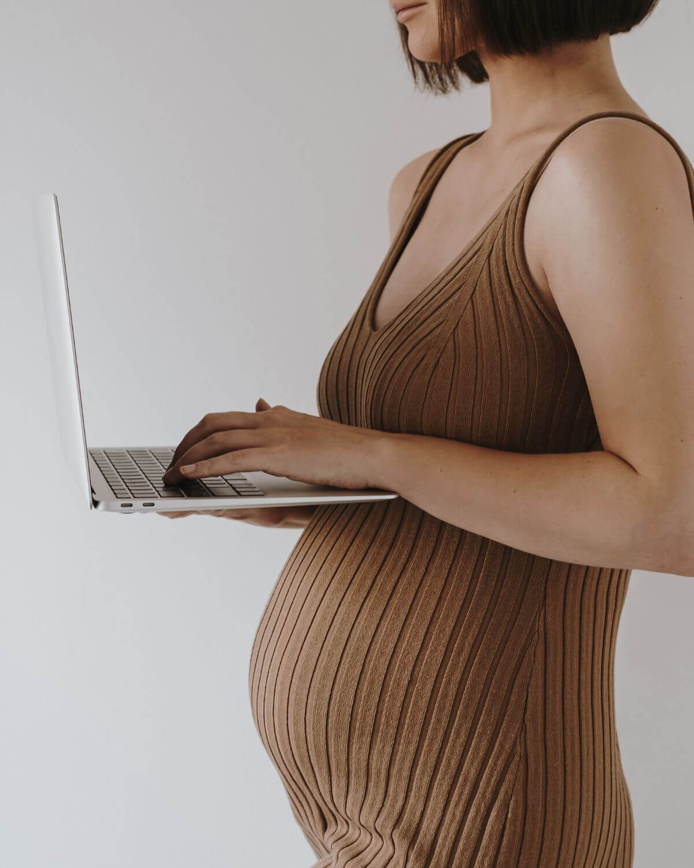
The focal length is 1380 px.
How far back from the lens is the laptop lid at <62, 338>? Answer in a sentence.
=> The range from the camera to the laptop lid at <62, 338> is 92.7 centimeters.
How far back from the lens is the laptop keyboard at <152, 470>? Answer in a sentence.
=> The range from the camera to the laptop keyboard at <152, 470> is 97.3 centimeters.
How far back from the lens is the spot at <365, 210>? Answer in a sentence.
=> The range from the camera to the spot at <365, 210> is 139.5 centimeters.
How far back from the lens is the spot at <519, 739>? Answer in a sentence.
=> The range from the camera to the spot at <519, 739> is 91.3 centimeters.
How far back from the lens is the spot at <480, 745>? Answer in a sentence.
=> The range from the camera to the spot at <480, 745> is 91.5 centimeters.
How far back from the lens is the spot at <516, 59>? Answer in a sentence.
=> The range from the camera to the spot at <516, 59> is 95.4 centimeters.
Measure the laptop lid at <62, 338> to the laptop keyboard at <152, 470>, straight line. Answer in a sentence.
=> The straight-line distance between the laptop lid at <62, 338> and the laptop keyboard at <152, 470> is 11.4 centimeters.
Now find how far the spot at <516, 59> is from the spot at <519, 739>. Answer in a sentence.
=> The estimated distance from the spot at <516, 59> to the spot at <519, 739> is 46.1 centimeters.
